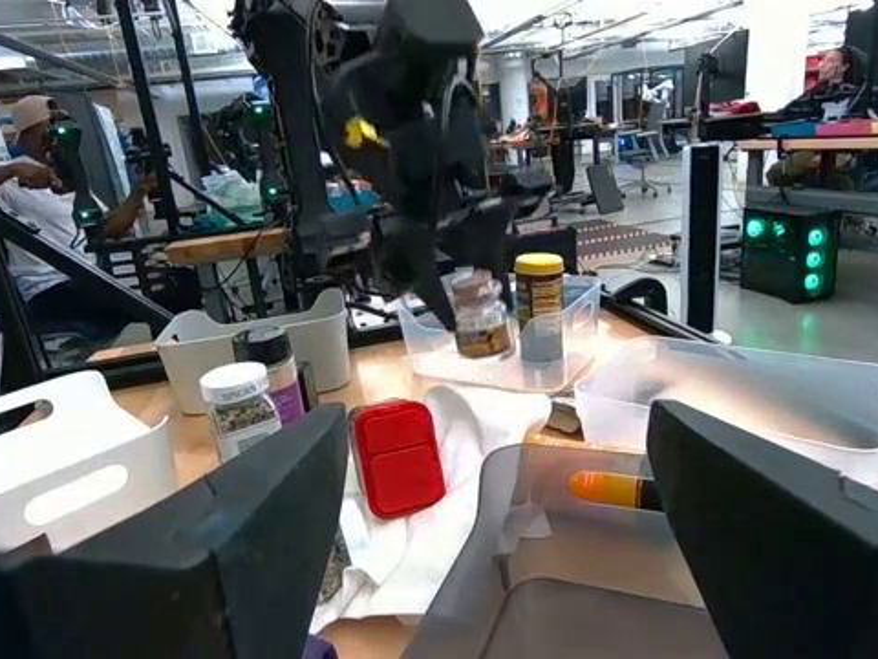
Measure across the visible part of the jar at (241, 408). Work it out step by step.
Real size ~ 4.2 cm
Edges: (208, 418), (272, 400)
Size in the image = sqrt((272 - 208)**2 + (418 - 400)**2) = 66 px
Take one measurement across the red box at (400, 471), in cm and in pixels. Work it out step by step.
Real size ~ 6.8 cm
Edges: (387, 404), (408, 513)
Size in the image = sqrt((408 - 387)**2 + (513 - 404)**2) = 111 px
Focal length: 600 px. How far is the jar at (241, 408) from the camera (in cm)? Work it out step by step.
Depth = focal length * real size / size in the image = 600 * 4.2 / 66 = 38.2 cm
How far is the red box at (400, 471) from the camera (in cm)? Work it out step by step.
Depth = focal length * real size / size in the image = 600 * 6.8 / 111 = 36.8 cm
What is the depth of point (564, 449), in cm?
38.1
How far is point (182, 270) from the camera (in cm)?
215.1
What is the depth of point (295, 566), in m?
0.078
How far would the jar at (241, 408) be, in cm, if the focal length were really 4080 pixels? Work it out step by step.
Depth = focal length * real size / size in the image = 4080 * 4.2 / 66 = 259.6 cm
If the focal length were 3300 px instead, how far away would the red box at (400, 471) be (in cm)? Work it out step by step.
Depth = focal length * real size / size in the image = 3300 * 6.8 / 111 = 202.2 cm
